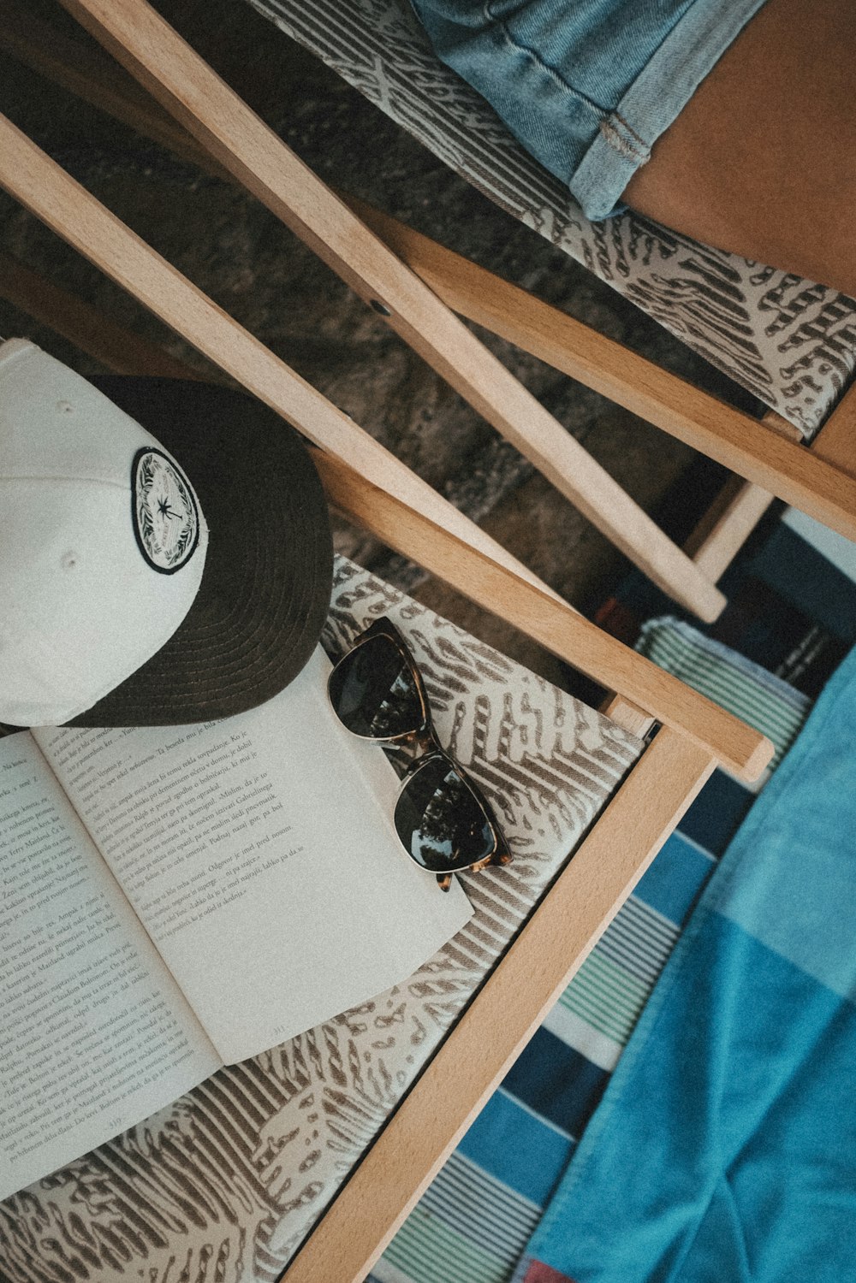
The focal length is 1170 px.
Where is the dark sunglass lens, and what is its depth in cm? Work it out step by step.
Location: (442, 818)
Edges: (418, 766), (465, 867)
Size in the image = √((465 - 418)² + (867 - 766)²) = 111 px
Physical size ≈ 5.8 cm
Depth = focal length × physical size / size in the image = 1170 × 5.8 / 111 = 61.1 cm
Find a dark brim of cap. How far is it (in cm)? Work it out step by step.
Location: (240, 558)
Edges: (220, 718), (238, 394)
Size in the image = √((238 - 220)² + (718 - 394)²) = 324 px
Physical size ≈ 17.7 cm
Depth = focal length × physical size / size in the image = 1170 × 17.7 / 324 = 63.9 cm
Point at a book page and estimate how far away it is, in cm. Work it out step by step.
Location: (262, 860)
Edges: (66, 729), (393, 983)
Size in the image = √((393 - 66)² + (983 - 729)²) = 414 px
Physical size ≈ 22.3 cm
Depth = focal length × physical size / size in the image = 1170 × 22.3 / 414 = 63.0 cm
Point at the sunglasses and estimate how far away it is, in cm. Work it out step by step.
Location: (430, 775)
Edges: (359, 636), (473, 870)
Size in the image = √((473 - 359)² + (870 - 636)²) = 260 px
Physical size ≈ 13.9 cm
Depth = focal length × physical size / size in the image = 1170 × 13.9 / 260 = 62.5 cm
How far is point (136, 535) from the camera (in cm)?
57.5
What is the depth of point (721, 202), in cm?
60.5
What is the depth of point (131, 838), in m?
0.649
